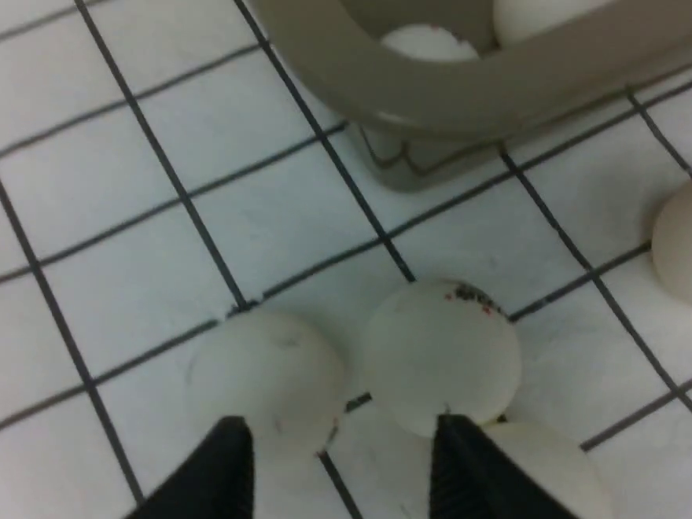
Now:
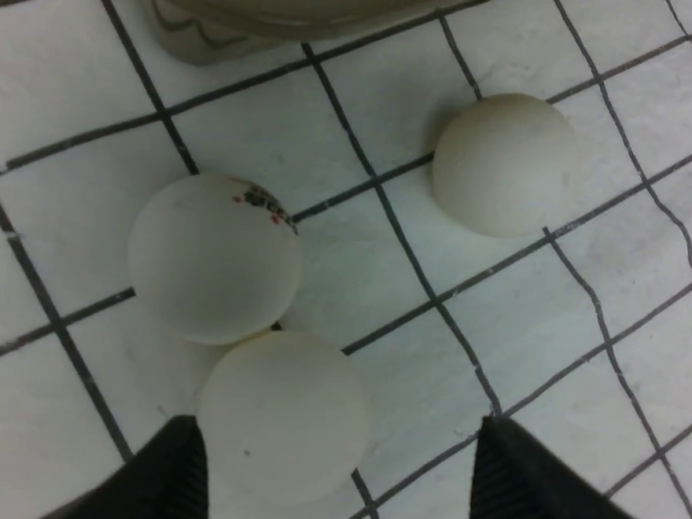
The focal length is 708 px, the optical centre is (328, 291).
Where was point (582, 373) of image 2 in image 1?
out of view
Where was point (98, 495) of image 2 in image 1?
on the gripper
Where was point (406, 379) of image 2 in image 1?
[653, 473]
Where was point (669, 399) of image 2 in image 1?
out of view
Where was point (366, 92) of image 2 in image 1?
[573, 192]
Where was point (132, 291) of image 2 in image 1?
[368, 395]
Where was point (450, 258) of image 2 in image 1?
[687, 344]
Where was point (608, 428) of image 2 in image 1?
out of view
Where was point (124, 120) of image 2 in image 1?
[352, 247]
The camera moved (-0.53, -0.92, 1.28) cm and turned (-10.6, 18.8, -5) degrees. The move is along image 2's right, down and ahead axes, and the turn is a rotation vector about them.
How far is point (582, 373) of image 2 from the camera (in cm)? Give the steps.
Match in image 1: out of view, so can't triangulate
Depth by eye ≈ 21.7 cm
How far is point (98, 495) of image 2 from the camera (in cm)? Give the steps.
Match in image 1: it moves with the camera, so can't triangulate
Depth by eye ≈ 9.0 cm
